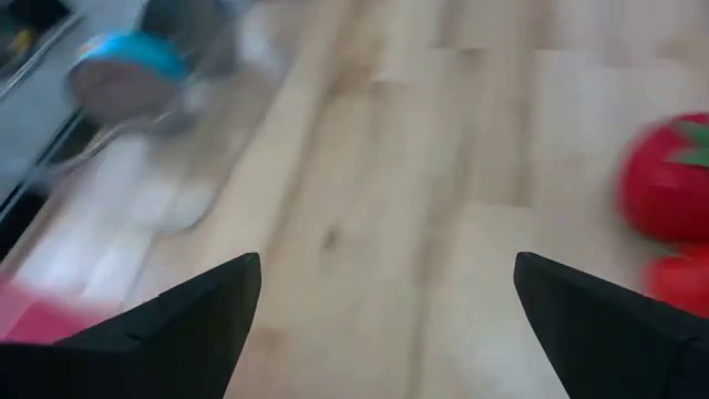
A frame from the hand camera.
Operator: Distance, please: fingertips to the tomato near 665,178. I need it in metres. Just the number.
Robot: 0.160
